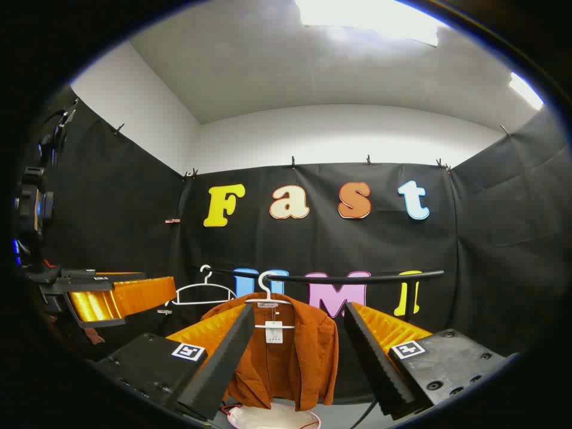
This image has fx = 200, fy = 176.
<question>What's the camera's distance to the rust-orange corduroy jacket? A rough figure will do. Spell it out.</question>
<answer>Sixteen inches</answer>
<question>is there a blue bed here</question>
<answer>Nope</answer>
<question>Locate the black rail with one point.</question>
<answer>(367,279)</answer>
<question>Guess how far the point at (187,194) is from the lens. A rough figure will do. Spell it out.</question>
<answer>Fifty inches</answer>
